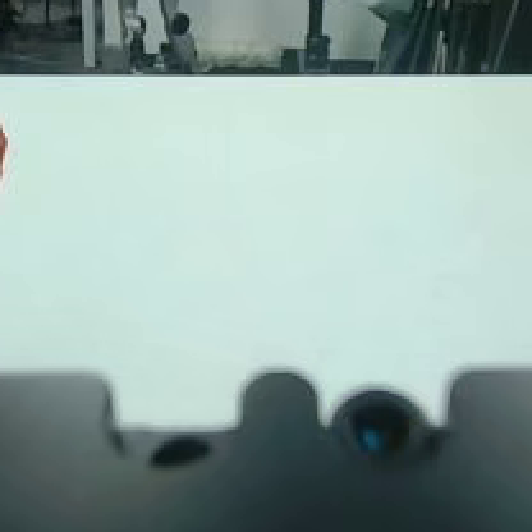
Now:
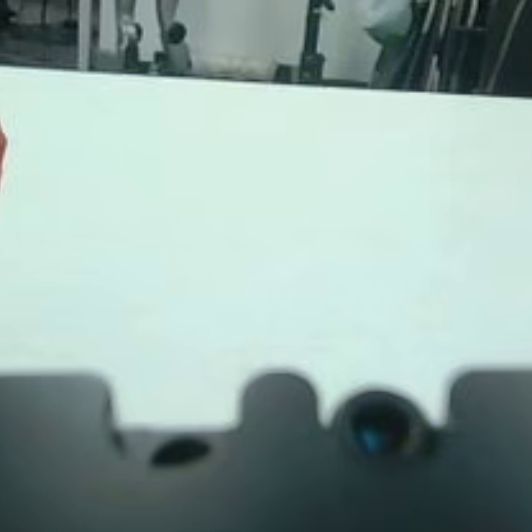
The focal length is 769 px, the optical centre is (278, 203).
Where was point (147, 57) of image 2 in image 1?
[152, 50]
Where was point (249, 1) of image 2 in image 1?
out of view
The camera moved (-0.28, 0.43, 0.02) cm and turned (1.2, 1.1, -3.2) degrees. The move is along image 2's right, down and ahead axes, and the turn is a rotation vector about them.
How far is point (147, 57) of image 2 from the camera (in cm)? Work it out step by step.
Match in image 1: (152, 50)
Lens distortion: small
Without the rotation = (152, 50) rotated by (-1.2, -1.1, 3.2) degrees = (146, 59)
Parallax in y = 59 − 57 = 2 px, too small to triangulate
Depth ≈ 271.5 cm
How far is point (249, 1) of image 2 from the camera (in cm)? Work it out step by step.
Match in image 1: out of view, so can't triangulate
Depth ≈ 306.8 cm
